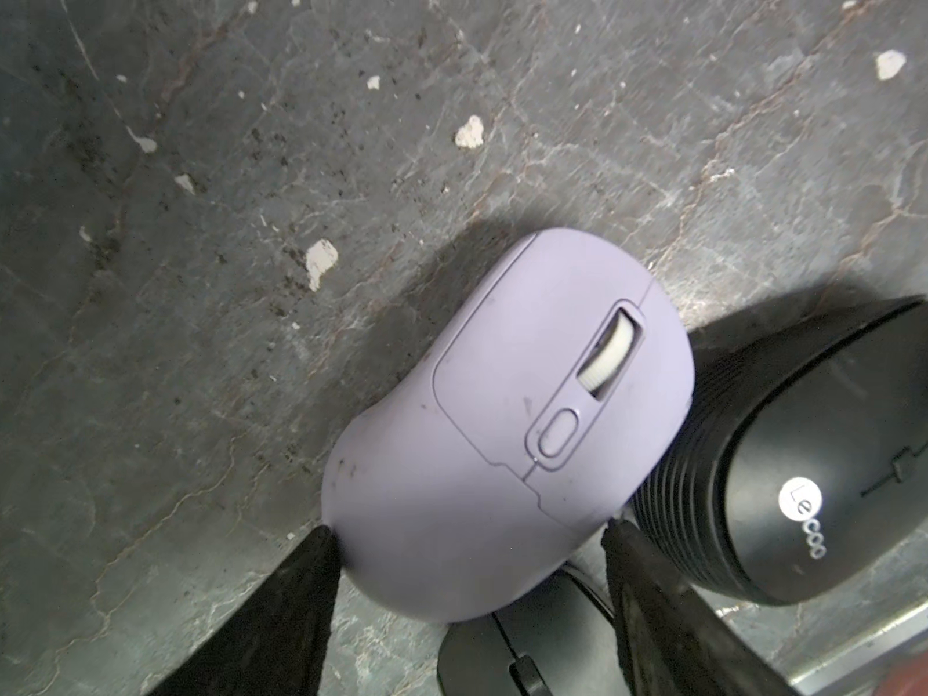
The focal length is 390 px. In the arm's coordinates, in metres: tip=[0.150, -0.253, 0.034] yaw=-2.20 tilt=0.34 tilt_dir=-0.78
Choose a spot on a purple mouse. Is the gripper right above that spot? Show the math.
Purple mouse: at (481, 472)
Going straight down, the gripper lands at: (474, 553)
Offset right in the image: about 0.001 m
Offset up in the image: about 0.026 m
Image right, in the arm's axes = (cos(yaw), sin(yaw)) = (cos(-2.20), sin(-2.20)) = (-0.589, -0.808)
Image up, in the arm's axes = (-sin(yaw), cos(yaw)) = (0.808, -0.589)
Move = offset right * image right + offset up * image up = 0.001 * (-0.589, -0.808) + 0.026 * (0.808, -0.589) = (0.020, -0.016) m
New position = tip + move = (0.150, -0.253) + (0.020, -0.016) = (0.170, -0.269) m
Distance to move = sqrt(0.020^2 + (-0.016)^2) = 0.026 m
Lined up (within 0.02 m)? 0.026 >= 0.02, so no
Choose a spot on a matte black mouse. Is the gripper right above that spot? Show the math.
Matte black mouse: at (539, 648)
Going straight down, the gripper lands at: (474, 553)
Offset right in the image: about 0.018 m
Offset up in the image: about -0.030 m
Image right, in the arm's axes = (cos(yaw), sin(yaw)) = (cos(-2.20), sin(-2.20)) = (-0.589, -0.808)
Image up, in the arm's axes = (-sin(yaw), cos(yaw)) = (0.808, -0.589)
Move = offset right * image right + offset up * image up = 0.018 * (-0.589, -0.808) + (-0.030) * (0.808, -0.589) = (-0.035, 0.003) m
New position = tip + move = (0.150, -0.253) + (-0.035, 0.003) = (0.115, -0.250) m
Distance to move = sqrt((-0.035)^2 + 0.003^2) = 0.035 m
Lined up (within 0.02 m)? 0.035 >= 0.02, so no
